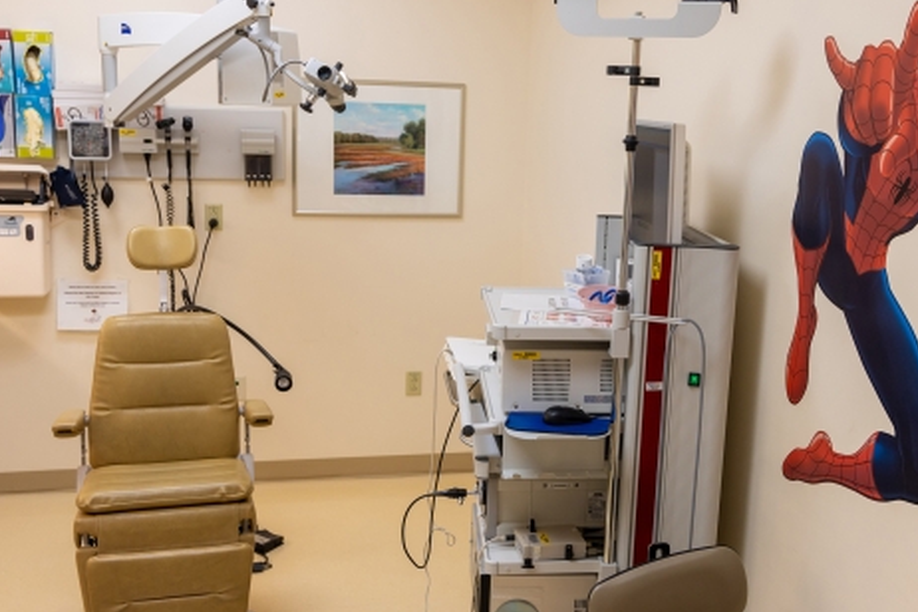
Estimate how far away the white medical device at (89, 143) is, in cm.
366.4
